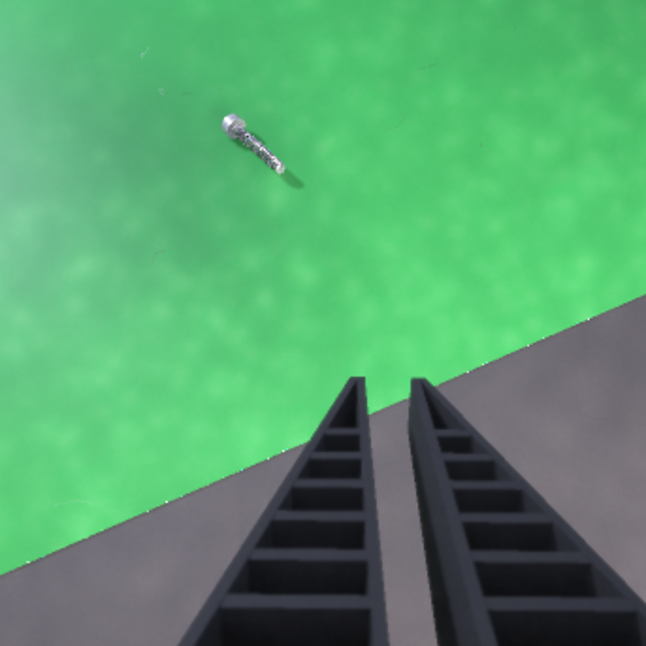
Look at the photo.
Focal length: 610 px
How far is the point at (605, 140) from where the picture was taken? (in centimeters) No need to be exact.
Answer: 26 centimeters.
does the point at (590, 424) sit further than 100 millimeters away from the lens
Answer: Yes.
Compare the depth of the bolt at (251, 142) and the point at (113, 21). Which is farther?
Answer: The point at (113, 21).
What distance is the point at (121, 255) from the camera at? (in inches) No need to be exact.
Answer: 9 inches.
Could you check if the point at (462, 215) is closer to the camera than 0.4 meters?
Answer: Yes.
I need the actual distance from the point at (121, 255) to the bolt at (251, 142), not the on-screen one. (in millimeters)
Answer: 71 millimeters.
